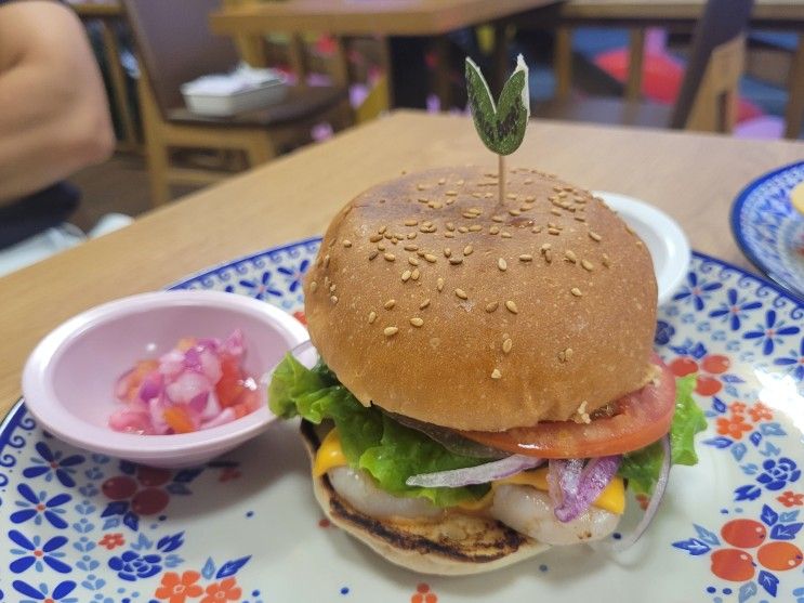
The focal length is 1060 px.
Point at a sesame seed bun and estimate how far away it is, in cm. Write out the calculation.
Position in the image: (483, 300)
Edges: (304, 287), (655, 313)
Span in pixels = √((655 - 304)² + (313 - 287)²) = 352 px
Actual span ≈ 9.9 cm
Depth = focal length · actual span / span in pixels = 1060 · 9.9 / 352 = 29.8 cm
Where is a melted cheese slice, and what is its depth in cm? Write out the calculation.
Position in the image: (523, 479)
Edges: (317, 455), (624, 500)
Span in pixels = √((624 - 317)² + (500 - 455)²) = 310 px
Actual span ≈ 9.0 cm
Depth = focal length · actual span / span in pixels = 1060 · 9.0 / 310 = 30.8 cm
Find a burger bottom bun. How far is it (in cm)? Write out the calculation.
Position in the image: (426, 536)
Edges: (316, 497), (543, 551)
Span in pixels = √((543 - 316)² + (551 - 497)²) = 233 px
Actual span ≈ 6.7 cm
Depth = focal length · actual span / span in pixels = 1060 · 6.7 / 233 = 30.5 cm
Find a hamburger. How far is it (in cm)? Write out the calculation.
Position in the image: (483, 371)
Edges: (447, 170), (515, 560)
Span in pixels = √((515 - 447)² + (560 - 170)²) = 396 px
Actual span ≈ 11.3 cm
Depth = focal length · actual span / span in pixels = 1060 · 11.3 / 396 = 30.2 cm
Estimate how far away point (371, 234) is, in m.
0.32
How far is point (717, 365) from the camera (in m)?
0.38
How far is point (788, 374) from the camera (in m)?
0.36
